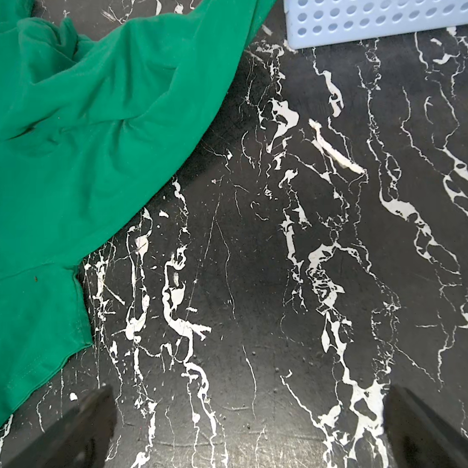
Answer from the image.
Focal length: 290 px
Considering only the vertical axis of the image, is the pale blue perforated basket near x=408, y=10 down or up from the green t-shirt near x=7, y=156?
up
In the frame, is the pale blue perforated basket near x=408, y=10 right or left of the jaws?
right
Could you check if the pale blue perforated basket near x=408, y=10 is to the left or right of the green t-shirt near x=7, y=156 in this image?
right
